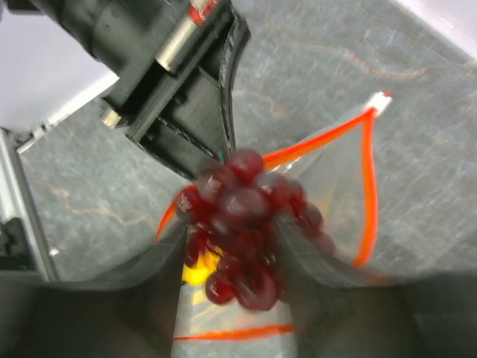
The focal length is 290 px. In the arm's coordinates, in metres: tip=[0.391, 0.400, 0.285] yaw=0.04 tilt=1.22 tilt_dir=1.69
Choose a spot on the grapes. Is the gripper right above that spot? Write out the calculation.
Grapes: at (242, 223)
Spot straight below the gripper: (233, 220)
Error right in the picture ≈ 0.006 m
Error up in the picture ≈ -0.004 m
Picture right, in the arm's axes = (cos(yaw), sin(yaw)) = (cos(0.04), sin(0.04)) = (0.999, 0.040)
Picture up, in the arm's axes = (-sin(yaw), cos(yaw)) = (-0.040, 0.999)
Move = error right × picture right + error up × picture up = 0.006 × (0.999, 0.040) + (-0.004) × (-0.040, 0.999) = (0.006, -0.004) m
Goal = tip + move = (0.391, 0.400) + (0.006, -0.004) = (0.397, 0.396) m
Distance to move = √(0.006² + (-0.004)²) = 0.007 m
Lined up (within 0.02 m)? 0.007 < 0.02, so yes
